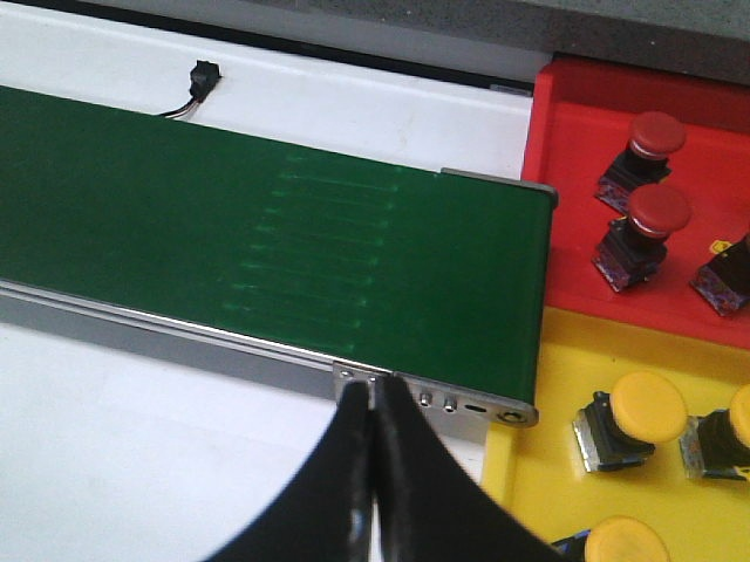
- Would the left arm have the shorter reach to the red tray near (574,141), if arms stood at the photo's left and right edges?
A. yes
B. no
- B
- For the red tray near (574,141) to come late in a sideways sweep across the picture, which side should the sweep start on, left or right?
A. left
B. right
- A
